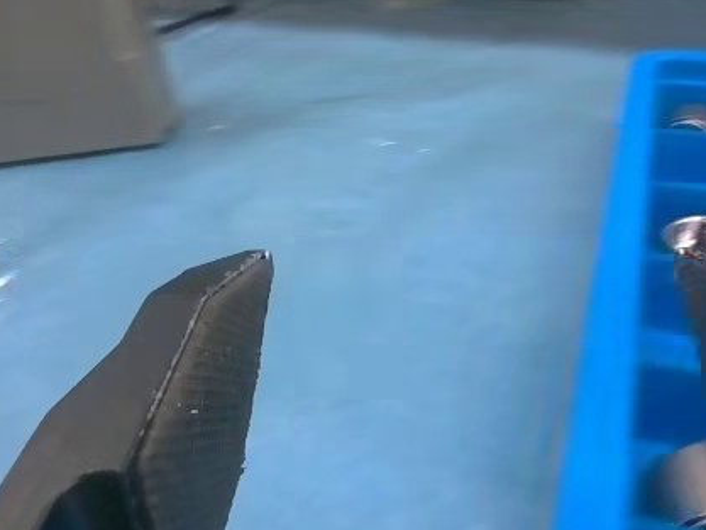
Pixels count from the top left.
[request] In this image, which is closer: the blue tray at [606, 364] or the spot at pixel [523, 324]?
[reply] The blue tray at [606, 364].
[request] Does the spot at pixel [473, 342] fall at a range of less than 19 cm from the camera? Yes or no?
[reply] No.
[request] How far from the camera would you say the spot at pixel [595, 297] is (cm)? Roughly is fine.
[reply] About 18 cm.
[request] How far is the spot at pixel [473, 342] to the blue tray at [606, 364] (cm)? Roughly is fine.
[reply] About 10 cm.
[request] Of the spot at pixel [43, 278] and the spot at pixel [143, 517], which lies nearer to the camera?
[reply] The spot at pixel [143, 517].
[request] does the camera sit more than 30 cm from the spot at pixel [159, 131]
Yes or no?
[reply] Yes.
